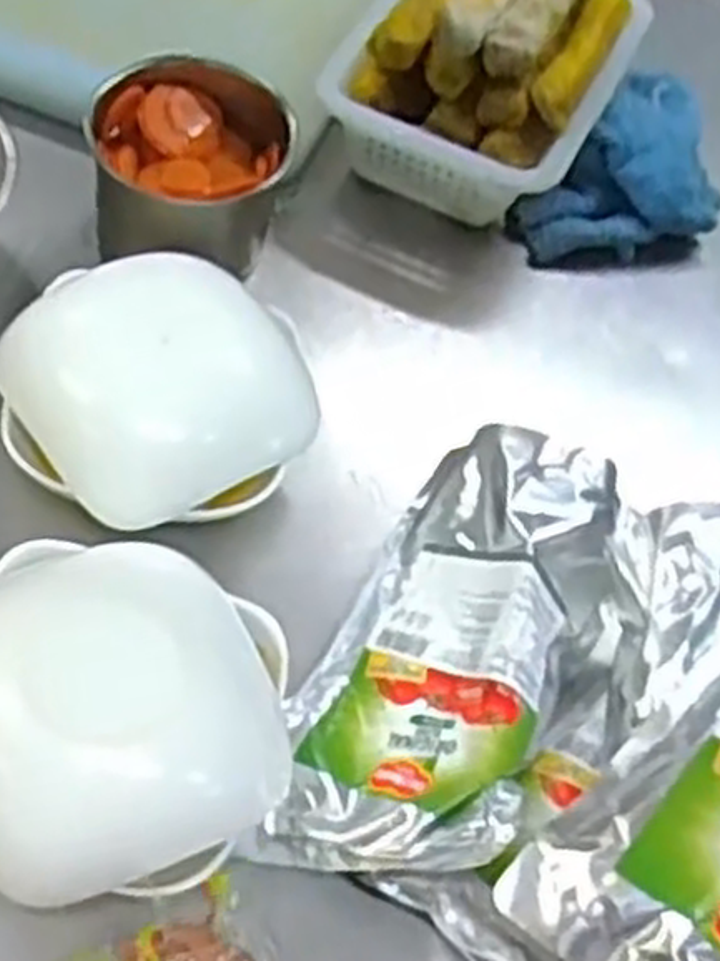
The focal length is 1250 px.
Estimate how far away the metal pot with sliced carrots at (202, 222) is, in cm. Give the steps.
Endpoints: (194, 55), (194, 256)
Actual span ≈ 12.0 cm
Span in the image = 256 - 55 = 201 px
Depth = focal length · actual span / span in the image = 1250 · 12.0 / 201 = 74.6 cm
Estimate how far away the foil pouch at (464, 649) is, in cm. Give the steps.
Endpoints: (600, 456), (343, 872)
Actual span ≈ 23.2 cm
Span in the image = √((600 - 343)² + (872 - 456)²) = 489 px
Depth = focal length · actual span / span in the image = 1250 · 23.2 / 489 = 59.3 cm
